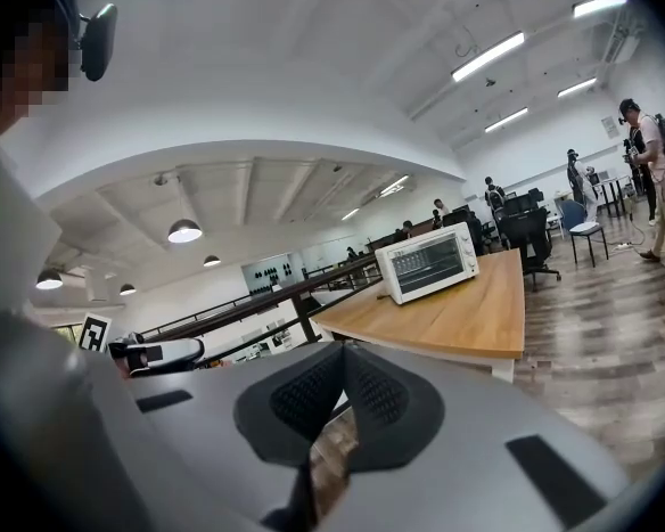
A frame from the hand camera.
Tell me which of the spot at (454,147) and the spot at (494,337) is more distant from the lens. Use a full sentence.

Seen from the camera, of the spot at (454,147) and the spot at (494,337) the further one is the spot at (454,147).

Give me the depth of the spot at (469,186). A rough figure will do. Use a full sentence.

From the viewpoint of this photo, the spot at (469,186) is 12 feet away.

Estimate depth: the spot at (432,181). A rough figure will do. Use a full sentence.

The camera sees the spot at (432,181) at a depth of 15 feet.

Along the viewing direction, how far away is the spot at (269,187)? A rough figure will do. Use a full sentence.

In camera coordinates, the spot at (269,187) has a depth of 15 feet.

Distance from camera: which is greater, the spot at (444,318) or the spot at (302,187)? Use a full sentence.

In this photo, of the spot at (444,318) and the spot at (302,187), the more distant one is the spot at (302,187).

Next, the distance between the spot at (269,187) and the spot at (494,337). A rough figure will do. Use a full sentence.

From the spot at (269,187) to the spot at (494,337) it is 17 feet.

